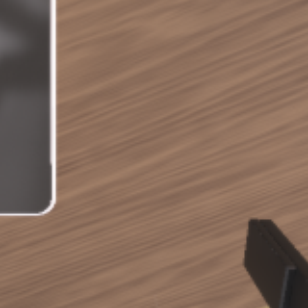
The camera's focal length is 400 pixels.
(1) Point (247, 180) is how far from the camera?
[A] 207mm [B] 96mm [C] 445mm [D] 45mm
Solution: [A]
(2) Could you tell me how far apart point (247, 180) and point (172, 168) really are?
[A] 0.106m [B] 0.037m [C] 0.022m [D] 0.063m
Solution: [B]
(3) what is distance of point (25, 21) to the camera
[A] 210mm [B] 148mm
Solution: [B]
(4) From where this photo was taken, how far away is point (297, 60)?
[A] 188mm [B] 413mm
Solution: [A]
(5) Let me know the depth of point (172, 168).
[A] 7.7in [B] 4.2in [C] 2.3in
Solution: [A]
